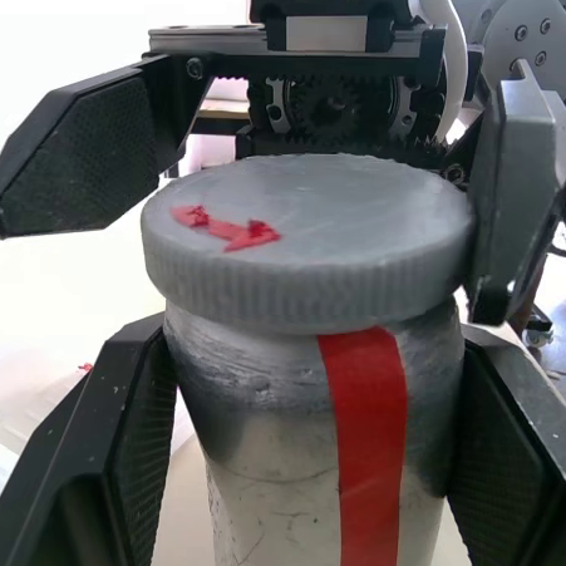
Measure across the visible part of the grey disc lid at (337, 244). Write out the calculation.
Physical span ≈ 4.4 cm
Opposite edges: (143, 244), (469, 244)
Span in pixels = 469 - 143 = 326 px
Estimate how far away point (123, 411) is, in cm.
6.7
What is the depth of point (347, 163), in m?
0.094
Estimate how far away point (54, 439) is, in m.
0.065
